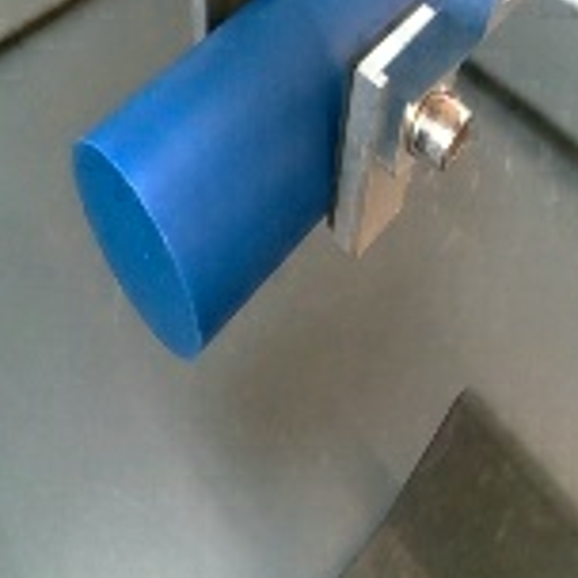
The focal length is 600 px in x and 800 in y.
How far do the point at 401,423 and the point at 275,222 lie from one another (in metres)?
0.101

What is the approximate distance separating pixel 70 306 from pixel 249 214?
13.1cm

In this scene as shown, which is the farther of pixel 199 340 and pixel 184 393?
pixel 184 393

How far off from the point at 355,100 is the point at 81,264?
0.154m

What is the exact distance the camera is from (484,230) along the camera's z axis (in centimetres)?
24.5

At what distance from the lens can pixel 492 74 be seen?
0.272 meters

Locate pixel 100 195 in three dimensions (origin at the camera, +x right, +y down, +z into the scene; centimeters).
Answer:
(-4.0, -1.5, 12.5)

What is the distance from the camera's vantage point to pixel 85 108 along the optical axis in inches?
10.79

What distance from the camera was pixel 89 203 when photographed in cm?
13.3

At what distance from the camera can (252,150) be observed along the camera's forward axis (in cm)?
12.1

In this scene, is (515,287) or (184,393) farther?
(515,287)

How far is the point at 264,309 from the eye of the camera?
0.227 metres

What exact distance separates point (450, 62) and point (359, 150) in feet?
0.071

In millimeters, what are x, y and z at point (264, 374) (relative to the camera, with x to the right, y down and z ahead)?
(-9, 23, 215)

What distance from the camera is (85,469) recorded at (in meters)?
0.198

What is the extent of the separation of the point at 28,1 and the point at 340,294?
0.643 ft

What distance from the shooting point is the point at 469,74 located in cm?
28.4

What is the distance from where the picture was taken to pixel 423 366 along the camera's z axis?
0.217m

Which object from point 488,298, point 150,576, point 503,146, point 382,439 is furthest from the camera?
point 503,146

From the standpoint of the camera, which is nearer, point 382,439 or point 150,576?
point 150,576

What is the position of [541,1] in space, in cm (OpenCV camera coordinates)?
(10.9, -9.3, 26.0)

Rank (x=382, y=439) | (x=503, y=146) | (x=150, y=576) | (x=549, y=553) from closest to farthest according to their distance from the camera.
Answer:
1. (x=549, y=553)
2. (x=150, y=576)
3. (x=382, y=439)
4. (x=503, y=146)

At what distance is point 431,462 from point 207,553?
0.072m
